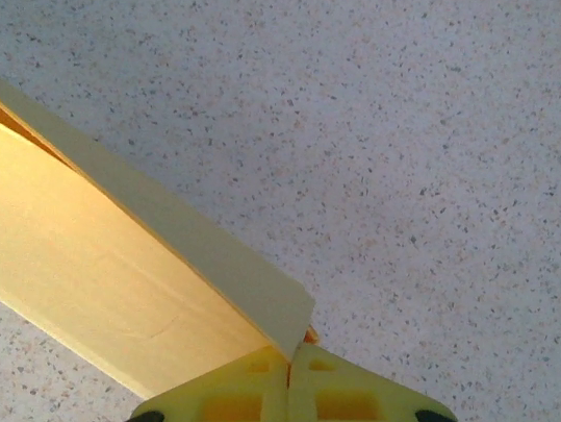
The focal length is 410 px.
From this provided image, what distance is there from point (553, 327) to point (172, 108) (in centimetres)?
25.8

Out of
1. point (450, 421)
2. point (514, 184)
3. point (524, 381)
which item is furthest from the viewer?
point (514, 184)

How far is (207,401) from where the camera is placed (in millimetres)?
70

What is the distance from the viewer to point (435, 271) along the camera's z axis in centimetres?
23.4

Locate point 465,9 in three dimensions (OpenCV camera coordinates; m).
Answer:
(0.136, -0.147, 0.297)

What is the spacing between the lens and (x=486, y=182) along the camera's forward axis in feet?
0.840

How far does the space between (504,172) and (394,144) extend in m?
0.074

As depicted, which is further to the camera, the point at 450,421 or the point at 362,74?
the point at 362,74

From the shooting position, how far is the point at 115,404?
7.65 inches

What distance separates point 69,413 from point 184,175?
13.2cm

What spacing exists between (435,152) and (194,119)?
152 mm

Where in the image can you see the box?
(81, 264)

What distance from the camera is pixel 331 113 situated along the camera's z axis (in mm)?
257

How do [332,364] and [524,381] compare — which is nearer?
[332,364]

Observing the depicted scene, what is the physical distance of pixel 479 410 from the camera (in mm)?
214

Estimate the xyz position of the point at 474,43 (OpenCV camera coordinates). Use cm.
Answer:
(13.8, -11.9, 28.9)

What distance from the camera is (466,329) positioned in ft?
0.743

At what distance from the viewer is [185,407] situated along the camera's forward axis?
0.065m
